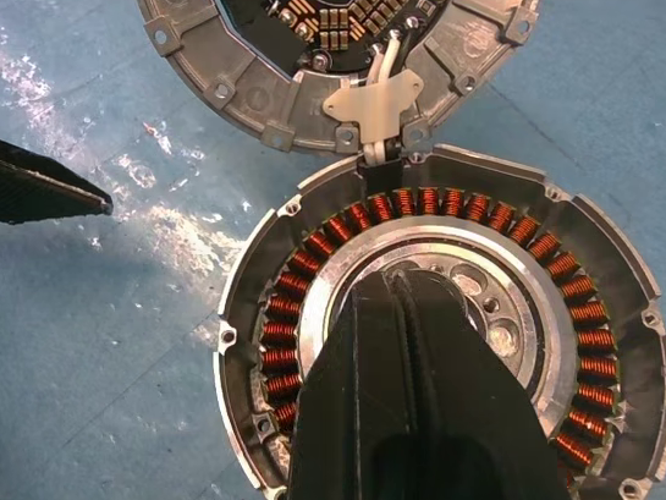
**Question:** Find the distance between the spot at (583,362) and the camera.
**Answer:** roughly 10.8 centimetres

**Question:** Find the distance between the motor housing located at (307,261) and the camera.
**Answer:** roughly 12.2 centimetres

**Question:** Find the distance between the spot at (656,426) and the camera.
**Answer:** roughly 9.5 centimetres

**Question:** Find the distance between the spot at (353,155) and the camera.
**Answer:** roughly 12.0 centimetres

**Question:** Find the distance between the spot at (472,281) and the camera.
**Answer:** roughly 11.8 centimetres

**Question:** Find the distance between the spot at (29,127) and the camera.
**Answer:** roughly 17.7 centimetres

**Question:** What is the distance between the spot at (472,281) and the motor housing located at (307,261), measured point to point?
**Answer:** roughly 4.1 centimetres

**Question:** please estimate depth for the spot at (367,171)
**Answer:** roughly 12.1 centimetres

